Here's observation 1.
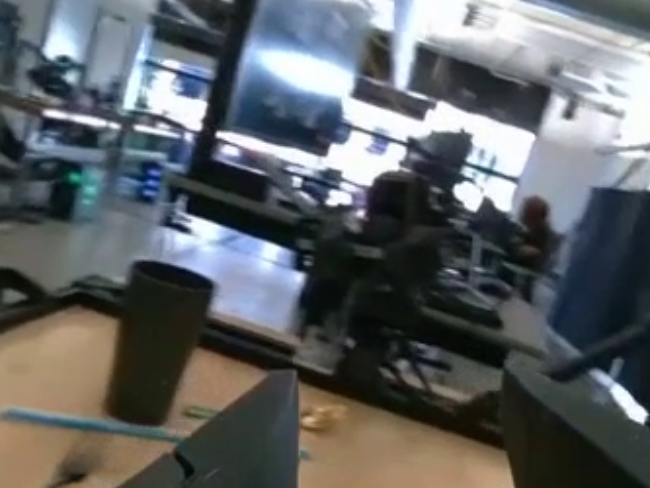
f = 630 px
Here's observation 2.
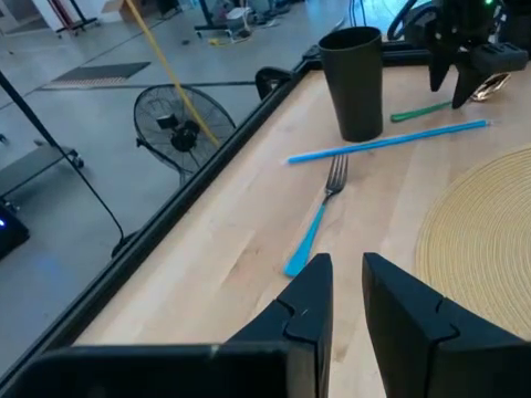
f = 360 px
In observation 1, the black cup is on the left.
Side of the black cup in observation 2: right.
